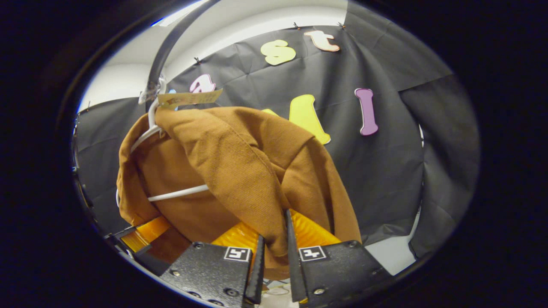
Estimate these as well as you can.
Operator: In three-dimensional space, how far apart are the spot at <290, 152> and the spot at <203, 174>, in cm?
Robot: 8.6 cm
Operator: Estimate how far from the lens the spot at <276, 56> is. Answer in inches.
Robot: 24.0 in
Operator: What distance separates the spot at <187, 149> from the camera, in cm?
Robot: 10.6 cm
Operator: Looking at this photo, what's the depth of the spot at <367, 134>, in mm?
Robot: 599 mm
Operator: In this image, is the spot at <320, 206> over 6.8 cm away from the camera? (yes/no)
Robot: yes
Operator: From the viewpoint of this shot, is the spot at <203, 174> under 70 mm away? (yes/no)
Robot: no
